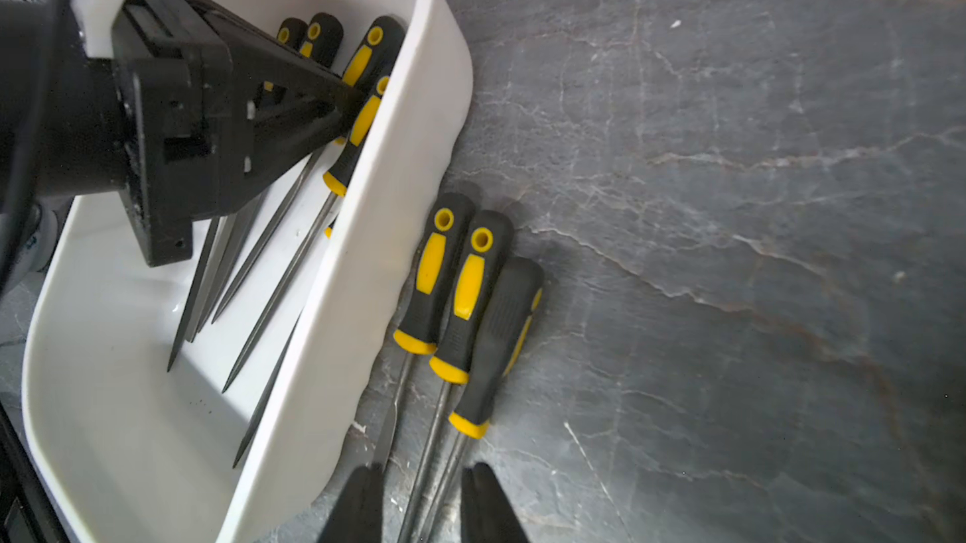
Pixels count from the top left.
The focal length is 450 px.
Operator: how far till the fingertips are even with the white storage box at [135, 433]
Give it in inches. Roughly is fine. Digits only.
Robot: 4
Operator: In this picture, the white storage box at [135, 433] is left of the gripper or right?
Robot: left
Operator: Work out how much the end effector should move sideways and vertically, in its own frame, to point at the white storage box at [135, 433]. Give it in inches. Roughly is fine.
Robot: left 6 / down 4
